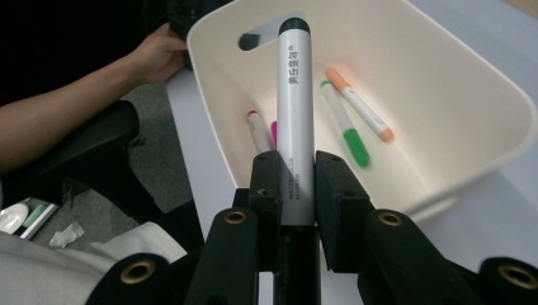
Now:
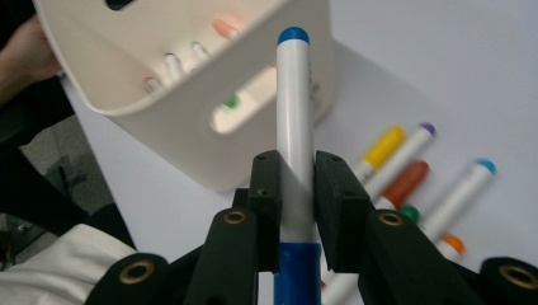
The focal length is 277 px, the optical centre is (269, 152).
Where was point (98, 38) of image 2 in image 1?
[221, 74]
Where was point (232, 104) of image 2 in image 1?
hidden
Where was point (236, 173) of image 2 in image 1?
hidden
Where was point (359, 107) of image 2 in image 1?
[472, 216]
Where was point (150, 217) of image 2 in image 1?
hidden
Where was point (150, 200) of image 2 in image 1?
hidden
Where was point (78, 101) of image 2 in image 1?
[179, 111]
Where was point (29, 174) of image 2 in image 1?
[122, 163]
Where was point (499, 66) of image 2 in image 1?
out of view
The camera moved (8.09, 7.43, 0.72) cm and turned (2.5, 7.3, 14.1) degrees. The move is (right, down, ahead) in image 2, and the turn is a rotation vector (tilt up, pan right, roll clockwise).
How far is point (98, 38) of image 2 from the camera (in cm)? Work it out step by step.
Same point in image 1: (221, 74)
Lens distortion: small
Without the rotation = (221, 74) rotated by (-2.5, -7.3, -14.1) degrees = (168, 103)
Parallax in x = 168 - 98 = 70 px
Pixels from centre = 168 - 269 = -101 px
Depth = (focal length × move right - pixels from centre × move ahead) / parallax = (277 × 8.09 - (-101) × 0.72) / 70 = (2240.93 - (-72.72)) / 70 = 2313.65 / 70 = 33.1 cm
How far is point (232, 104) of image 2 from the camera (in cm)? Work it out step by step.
Same point in image 1: hidden, so can't triangulate
Estimated depth ≈ 31.8 cm
